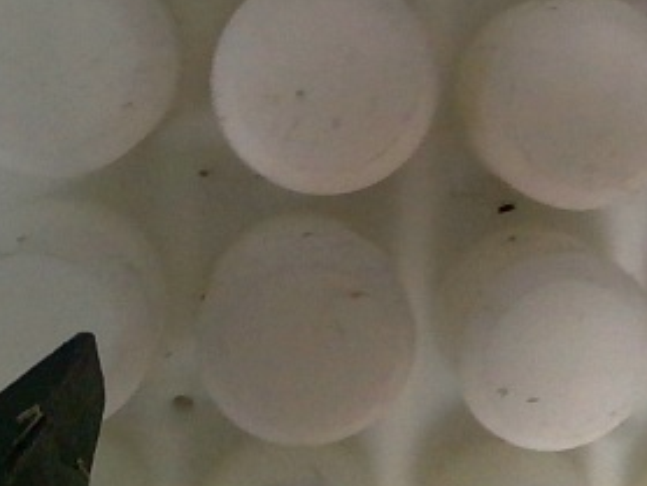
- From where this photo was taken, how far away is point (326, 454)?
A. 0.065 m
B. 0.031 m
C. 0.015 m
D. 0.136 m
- D
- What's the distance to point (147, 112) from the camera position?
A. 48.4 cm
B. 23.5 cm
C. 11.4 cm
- C
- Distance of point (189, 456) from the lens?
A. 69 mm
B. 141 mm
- B
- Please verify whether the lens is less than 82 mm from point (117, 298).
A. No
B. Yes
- A
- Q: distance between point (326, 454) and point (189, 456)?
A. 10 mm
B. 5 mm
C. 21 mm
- C
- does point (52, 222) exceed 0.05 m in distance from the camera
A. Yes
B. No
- A
